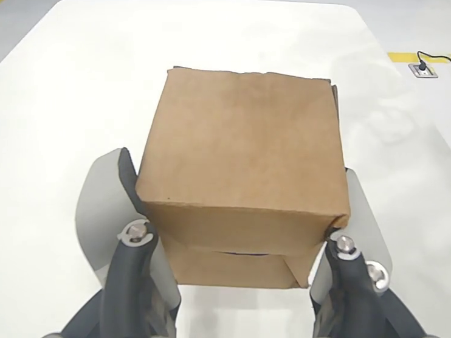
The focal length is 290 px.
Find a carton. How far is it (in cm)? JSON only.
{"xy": [245, 149], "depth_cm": 10.9}
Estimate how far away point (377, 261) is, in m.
0.09
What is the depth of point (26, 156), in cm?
30.0
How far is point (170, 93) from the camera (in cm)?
12.7
